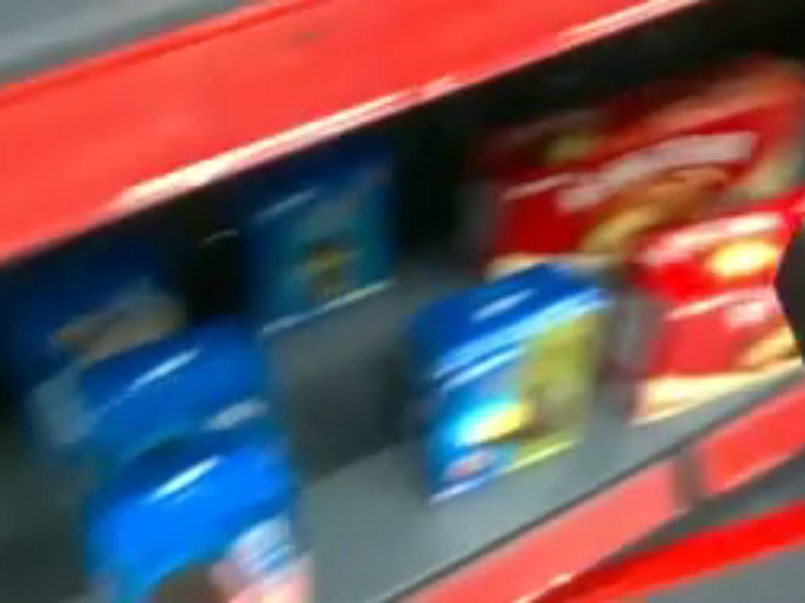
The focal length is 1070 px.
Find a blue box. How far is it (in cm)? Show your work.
Position in the image: (505, 338)
Opposite edges: (421, 406), (597, 343)
Size in pixels = sqrt((597 - 421)^2 + (406 - 343)^2) = 187 px
True size ≈ 10.8 cm
Depth = focal length * true size / size in pixels = 1070 * 10.8 / 187 = 61.8 cm
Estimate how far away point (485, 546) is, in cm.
63.3
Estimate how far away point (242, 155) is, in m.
0.288
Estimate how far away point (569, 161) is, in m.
0.692
